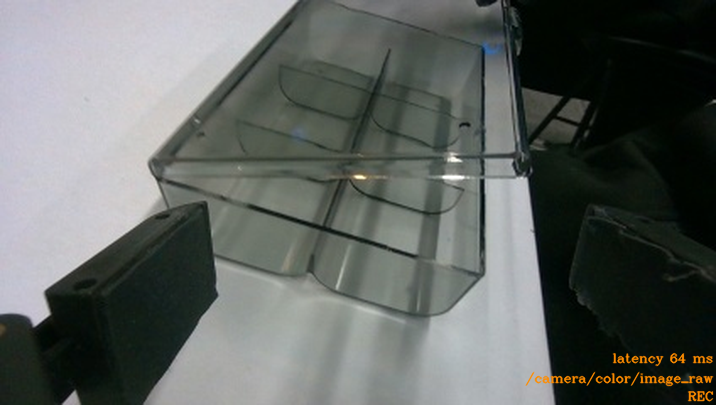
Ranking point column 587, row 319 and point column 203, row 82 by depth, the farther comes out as point column 203, row 82.
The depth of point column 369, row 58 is 26.7 centimeters.
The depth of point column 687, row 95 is 35.9 centimeters.
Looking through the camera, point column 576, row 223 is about 19.9 centimeters away.
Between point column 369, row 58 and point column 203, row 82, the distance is 11.6 centimeters.
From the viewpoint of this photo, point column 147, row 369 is 6.6 centimeters away.
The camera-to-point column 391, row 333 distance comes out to 15.6 centimeters.
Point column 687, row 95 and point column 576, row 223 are 28.6 centimeters apart.
